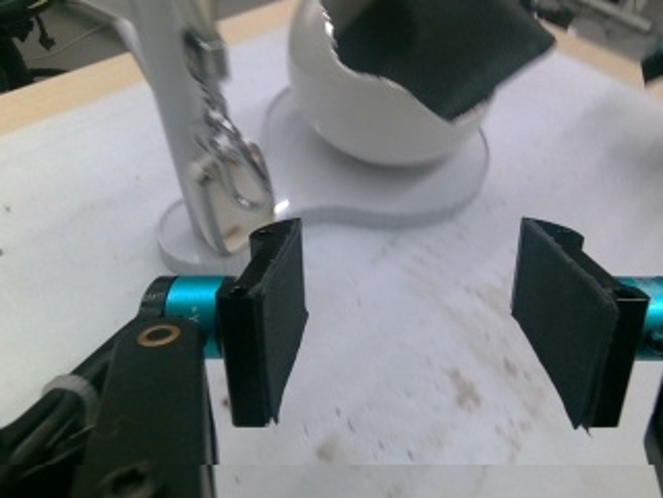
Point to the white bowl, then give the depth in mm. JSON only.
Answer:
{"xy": [378, 104], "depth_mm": 245}

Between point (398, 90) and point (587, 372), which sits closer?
point (587, 372)

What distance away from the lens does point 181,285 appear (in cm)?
8.7

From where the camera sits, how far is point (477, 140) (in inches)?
13.28

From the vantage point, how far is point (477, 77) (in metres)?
0.254

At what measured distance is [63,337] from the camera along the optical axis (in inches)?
8.98

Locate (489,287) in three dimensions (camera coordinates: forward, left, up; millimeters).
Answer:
(266, -96, -23)

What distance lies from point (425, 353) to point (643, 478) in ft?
0.388

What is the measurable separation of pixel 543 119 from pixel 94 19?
185.5 centimetres

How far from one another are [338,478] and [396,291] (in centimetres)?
10.4

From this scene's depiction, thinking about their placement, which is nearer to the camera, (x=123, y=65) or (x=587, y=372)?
(x=587, y=372)

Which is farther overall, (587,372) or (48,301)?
(48,301)

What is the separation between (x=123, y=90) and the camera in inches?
13.94

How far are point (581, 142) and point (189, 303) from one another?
1.278 feet

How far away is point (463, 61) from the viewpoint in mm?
255

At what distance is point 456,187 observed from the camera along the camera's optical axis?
11.83 inches

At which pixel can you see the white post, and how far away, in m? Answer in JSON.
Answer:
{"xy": [185, 125], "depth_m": 0.198}

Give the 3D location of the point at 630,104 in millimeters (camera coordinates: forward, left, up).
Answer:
(419, -297, 143)

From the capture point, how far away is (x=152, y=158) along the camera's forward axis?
0.310m
